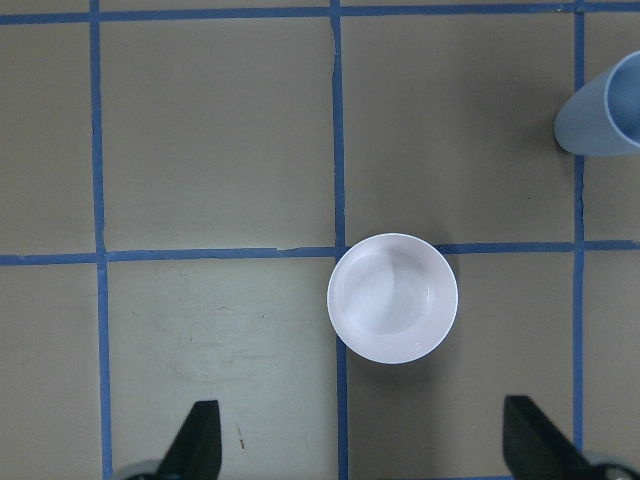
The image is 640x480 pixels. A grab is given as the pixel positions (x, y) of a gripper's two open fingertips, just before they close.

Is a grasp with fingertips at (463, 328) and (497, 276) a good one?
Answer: No

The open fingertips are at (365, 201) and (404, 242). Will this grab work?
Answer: No

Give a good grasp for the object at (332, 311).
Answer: [[399, 281], [436, 231]]

